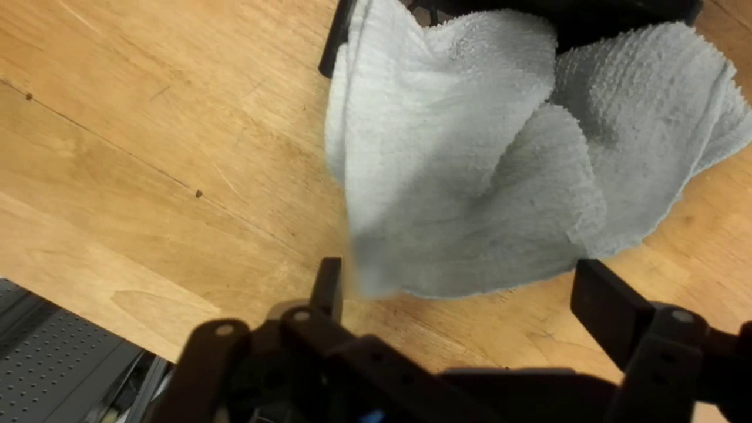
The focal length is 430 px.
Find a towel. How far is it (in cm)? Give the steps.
Location: (515, 154)
Edges: (326, 147), (729, 155)
Apparent span = √((729 - 326)² + (155 - 147)²) = 403 px
Real span ≈ 16.6 cm
Depth = focal length · real span / apparent span = 430 · 16.6 / 403 = 17.7 cm
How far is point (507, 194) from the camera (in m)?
0.163
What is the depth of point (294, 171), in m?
0.323
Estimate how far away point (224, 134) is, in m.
0.316
